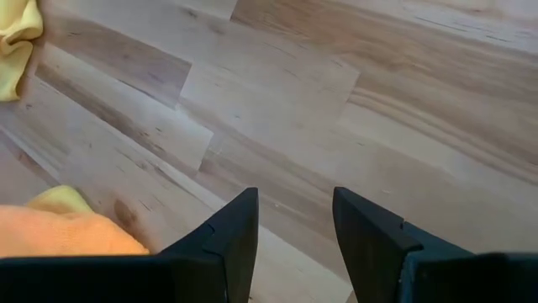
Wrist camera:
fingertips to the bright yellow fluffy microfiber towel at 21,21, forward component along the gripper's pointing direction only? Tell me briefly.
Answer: Roughly 26.0 centimetres.
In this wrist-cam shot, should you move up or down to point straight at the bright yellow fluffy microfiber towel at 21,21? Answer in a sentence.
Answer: Go up.
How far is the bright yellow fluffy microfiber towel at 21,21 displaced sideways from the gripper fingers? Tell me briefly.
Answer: Best guess: 31.1 centimetres to the left.
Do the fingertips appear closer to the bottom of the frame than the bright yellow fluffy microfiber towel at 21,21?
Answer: Yes.
